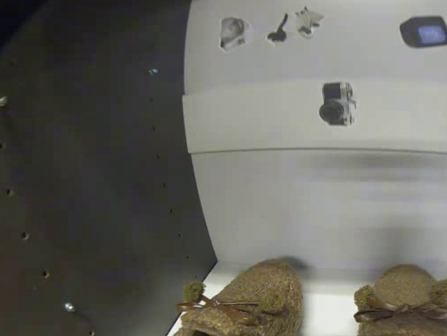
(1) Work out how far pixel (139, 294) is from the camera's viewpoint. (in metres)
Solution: 0.235
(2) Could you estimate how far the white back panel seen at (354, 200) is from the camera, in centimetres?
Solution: 25.8
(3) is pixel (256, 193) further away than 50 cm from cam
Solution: No
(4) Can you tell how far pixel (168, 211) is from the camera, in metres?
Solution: 0.293
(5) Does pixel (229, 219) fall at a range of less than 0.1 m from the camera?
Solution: No
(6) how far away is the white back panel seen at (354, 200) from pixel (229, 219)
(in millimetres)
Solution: 141
